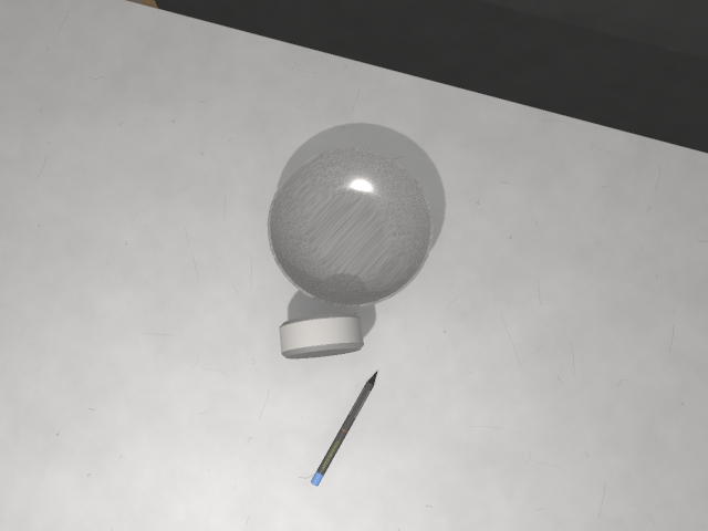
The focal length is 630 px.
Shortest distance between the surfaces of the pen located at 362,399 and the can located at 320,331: 4 cm
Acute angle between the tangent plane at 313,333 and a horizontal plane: 10 degrees
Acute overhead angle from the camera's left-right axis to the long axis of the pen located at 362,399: 60 degrees
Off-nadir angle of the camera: 13 degrees
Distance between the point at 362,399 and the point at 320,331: 11 cm
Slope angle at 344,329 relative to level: 35 degrees
